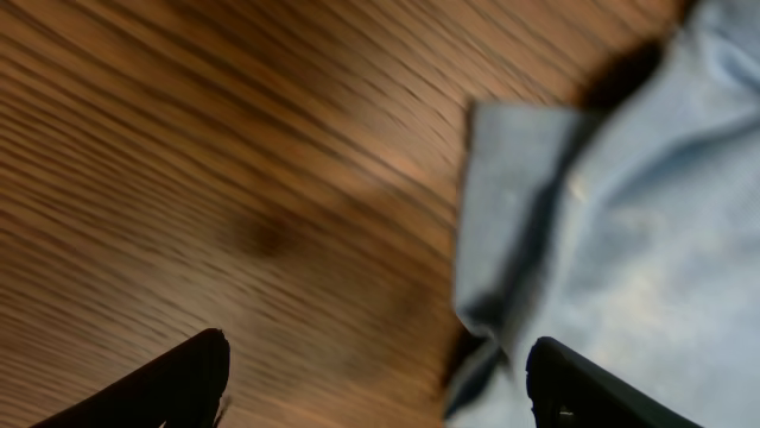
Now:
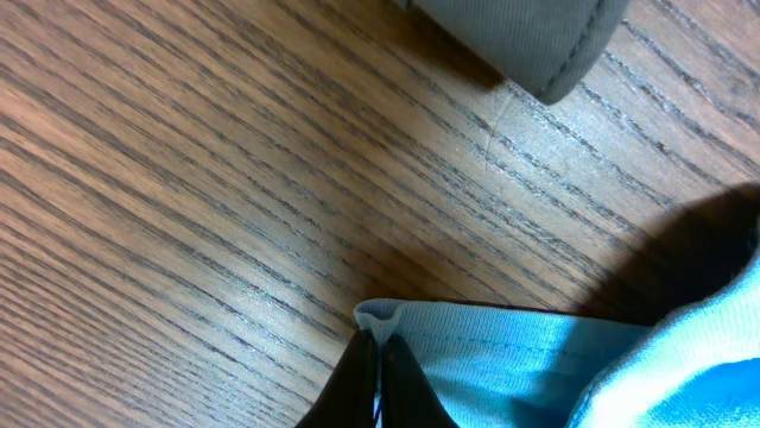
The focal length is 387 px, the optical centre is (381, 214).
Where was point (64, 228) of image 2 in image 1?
[76, 67]
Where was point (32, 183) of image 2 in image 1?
[40, 18]
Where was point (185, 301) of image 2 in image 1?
[200, 136]
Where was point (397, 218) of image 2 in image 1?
[385, 46]
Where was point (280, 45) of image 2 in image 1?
out of view
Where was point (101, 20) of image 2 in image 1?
out of view
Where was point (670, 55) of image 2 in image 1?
out of view
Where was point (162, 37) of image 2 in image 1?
out of view
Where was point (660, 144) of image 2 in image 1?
out of view
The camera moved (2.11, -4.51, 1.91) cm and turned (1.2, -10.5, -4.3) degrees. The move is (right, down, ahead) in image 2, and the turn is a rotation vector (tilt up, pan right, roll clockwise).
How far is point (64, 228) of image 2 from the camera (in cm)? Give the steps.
In image 1: (76, 67)
Lens distortion: small
Without the rotation = (76, 67) rotated by (-1.2, 10.5, 4.3) degrees = (189, 74)
Disparity in y = 74 - 228 = -154 px
Pixels from centre = 74 - 214 = -140 px
Depth = (focal length * move down - pixels from centre * move ahead) / disparity = (387 * (-4.51) - (-140) * 1.91) / (-154) = (-1745.37 - (-267.4)) / (-154) = -1477.97 / (-154) = 9.6 cm
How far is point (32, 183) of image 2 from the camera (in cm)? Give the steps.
In image 1: (40, 18)
Lens distortion: small
Without the rotation = (40, 18) rotated by (-1.2, 10.5, 4.3) degrees = (165, 32)
Disparity in y = 32 - 183 = -151 px
Pixels from centre = 32 - 214 = -182 px
Depth = (focal length * move down - pixels from centre * move ahead) / disparity = (387 * (-4.51) - (-182) * 1.91) / (-151) = (-1745.37 - (-347.62)) / (-151) = -1397.75 / (-151) = 9.3 cm
